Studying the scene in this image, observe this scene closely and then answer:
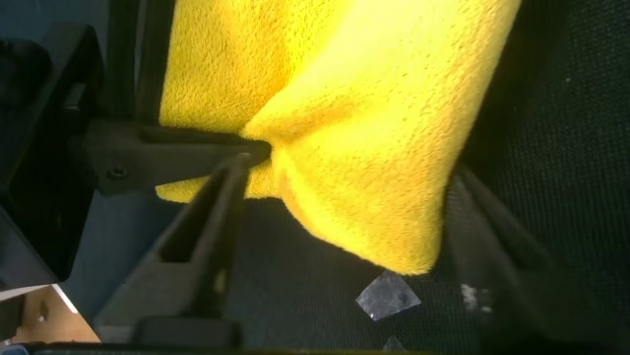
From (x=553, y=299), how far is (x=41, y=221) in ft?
0.49

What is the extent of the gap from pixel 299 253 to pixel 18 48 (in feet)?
0.48

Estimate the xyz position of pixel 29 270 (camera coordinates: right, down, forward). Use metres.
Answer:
(-0.098, 0.031, 0.110)

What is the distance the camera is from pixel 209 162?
130mm

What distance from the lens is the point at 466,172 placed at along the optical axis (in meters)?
0.11

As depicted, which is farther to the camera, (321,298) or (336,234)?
(321,298)

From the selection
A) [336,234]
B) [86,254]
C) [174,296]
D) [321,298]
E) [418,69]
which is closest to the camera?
[174,296]

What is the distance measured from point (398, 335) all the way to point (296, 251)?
0.214 ft

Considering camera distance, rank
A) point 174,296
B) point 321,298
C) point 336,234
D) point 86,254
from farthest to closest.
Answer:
1. point 86,254
2. point 321,298
3. point 336,234
4. point 174,296

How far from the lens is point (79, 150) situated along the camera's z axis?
121mm

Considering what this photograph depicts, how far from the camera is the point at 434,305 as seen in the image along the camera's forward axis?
14.2 cm

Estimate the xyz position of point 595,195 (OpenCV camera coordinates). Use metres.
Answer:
(0.100, 0.005, 0.112)

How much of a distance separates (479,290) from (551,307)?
22mm

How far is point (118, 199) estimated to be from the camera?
0.25 m

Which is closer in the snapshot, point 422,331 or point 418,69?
point 418,69

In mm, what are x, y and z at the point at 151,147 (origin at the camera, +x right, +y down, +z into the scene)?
(-62, -13, 122)

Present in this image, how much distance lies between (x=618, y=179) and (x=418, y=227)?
0.07 m

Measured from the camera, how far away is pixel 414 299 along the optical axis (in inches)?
5.75

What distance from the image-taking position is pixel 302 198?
5.58 inches

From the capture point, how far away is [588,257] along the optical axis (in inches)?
4.48

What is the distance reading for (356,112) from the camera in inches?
4.71

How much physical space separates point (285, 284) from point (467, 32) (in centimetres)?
14.8

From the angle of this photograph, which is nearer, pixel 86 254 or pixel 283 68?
pixel 283 68
